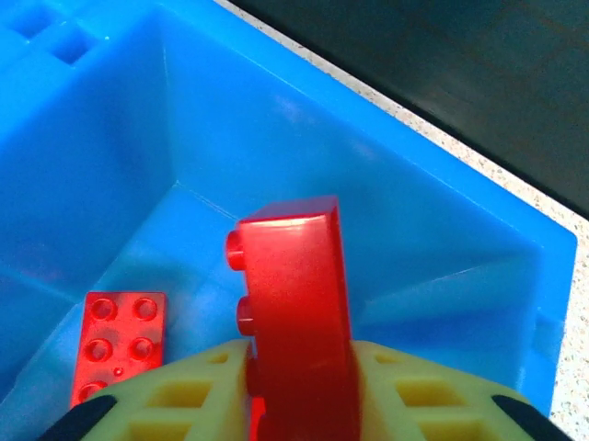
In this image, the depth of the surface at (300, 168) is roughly 5.0 in.
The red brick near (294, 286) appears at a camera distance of 3.1 in.
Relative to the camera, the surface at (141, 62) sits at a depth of 4.1 in.
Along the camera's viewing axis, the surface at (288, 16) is 9.8 in out.
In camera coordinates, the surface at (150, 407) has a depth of 2.4 in.
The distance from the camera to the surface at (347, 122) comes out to 4.1 in.
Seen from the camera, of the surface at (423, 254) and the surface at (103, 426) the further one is the surface at (423, 254).
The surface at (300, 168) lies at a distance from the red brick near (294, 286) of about 2.3 in.
